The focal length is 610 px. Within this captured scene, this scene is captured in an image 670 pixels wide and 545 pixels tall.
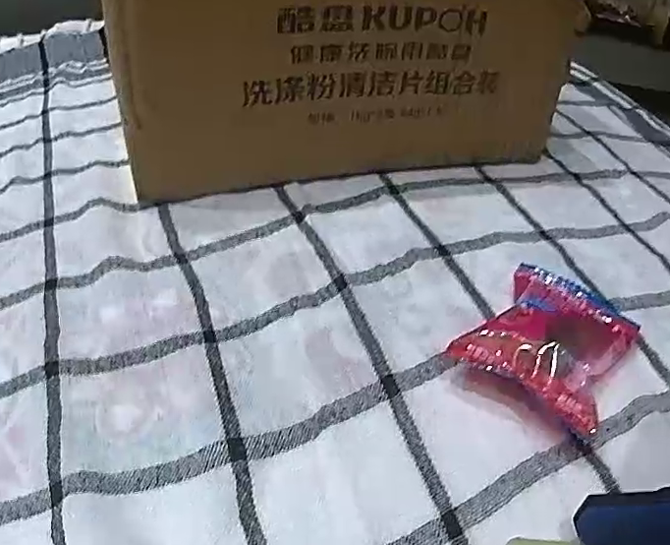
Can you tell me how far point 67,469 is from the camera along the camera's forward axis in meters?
0.170

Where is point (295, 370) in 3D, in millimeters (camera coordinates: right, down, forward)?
(-14, 34, 209)

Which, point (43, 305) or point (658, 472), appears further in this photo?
point (43, 305)

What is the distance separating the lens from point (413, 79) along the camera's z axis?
0.944 ft

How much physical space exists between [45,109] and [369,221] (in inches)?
10.56

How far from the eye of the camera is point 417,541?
0.526 feet

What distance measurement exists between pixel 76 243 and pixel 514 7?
239 millimetres

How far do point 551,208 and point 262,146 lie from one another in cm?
15.4

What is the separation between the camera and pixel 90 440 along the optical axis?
0.180 m

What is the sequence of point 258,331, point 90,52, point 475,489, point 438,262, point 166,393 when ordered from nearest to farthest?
point 475,489, point 166,393, point 258,331, point 438,262, point 90,52

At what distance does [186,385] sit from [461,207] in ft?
0.559

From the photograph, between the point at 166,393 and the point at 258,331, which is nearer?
the point at 166,393

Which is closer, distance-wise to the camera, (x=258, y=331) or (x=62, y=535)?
(x=62, y=535)

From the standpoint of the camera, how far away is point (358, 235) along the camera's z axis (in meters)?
0.276

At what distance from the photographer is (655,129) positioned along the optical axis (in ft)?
1.422

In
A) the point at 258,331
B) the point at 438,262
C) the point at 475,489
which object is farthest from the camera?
the point at 438,262

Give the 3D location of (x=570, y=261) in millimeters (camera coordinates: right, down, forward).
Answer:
(112, -10, 276)

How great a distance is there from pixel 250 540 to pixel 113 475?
49 mm

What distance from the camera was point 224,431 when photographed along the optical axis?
18.7 centimetres

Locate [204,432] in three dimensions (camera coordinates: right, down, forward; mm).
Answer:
(-42, 50, 185)

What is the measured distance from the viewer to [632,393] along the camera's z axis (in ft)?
0.698

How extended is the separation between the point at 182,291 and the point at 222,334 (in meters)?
0.031

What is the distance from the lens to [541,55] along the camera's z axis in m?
0.299
